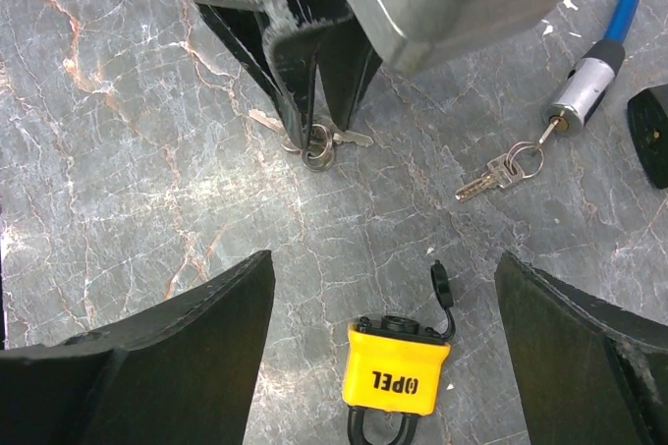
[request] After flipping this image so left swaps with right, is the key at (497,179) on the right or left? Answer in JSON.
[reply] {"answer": "left"}
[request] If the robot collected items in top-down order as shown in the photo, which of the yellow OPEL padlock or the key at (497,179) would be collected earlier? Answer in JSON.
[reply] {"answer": "the key"}
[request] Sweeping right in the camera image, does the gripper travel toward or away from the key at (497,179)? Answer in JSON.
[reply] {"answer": "toward"}
